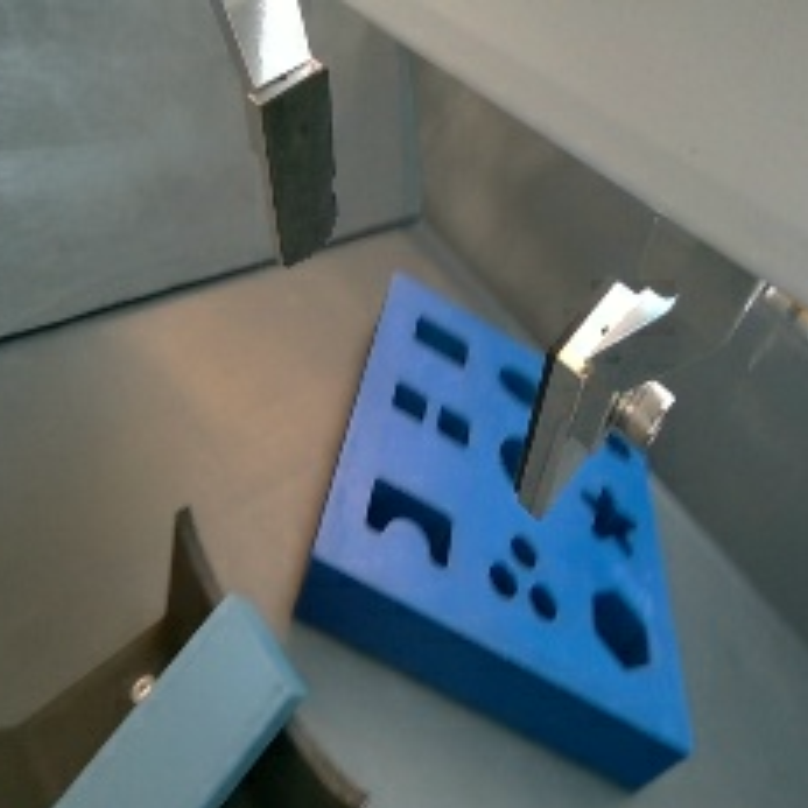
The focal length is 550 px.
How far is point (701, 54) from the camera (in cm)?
6.1
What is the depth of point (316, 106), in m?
0.15
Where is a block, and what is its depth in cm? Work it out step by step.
Pixel: (208, 718)
Edge pixels: (121, 729), (216, 806)
Size in pixels = √((216 − 121)² + (806 − 729)²) = 122 px
Real size ≈ 4.3 cm
Depth = focal length × real size / size in pixels = 550 × 4.3 / 122 = 19.4 cm
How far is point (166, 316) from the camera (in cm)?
40.2
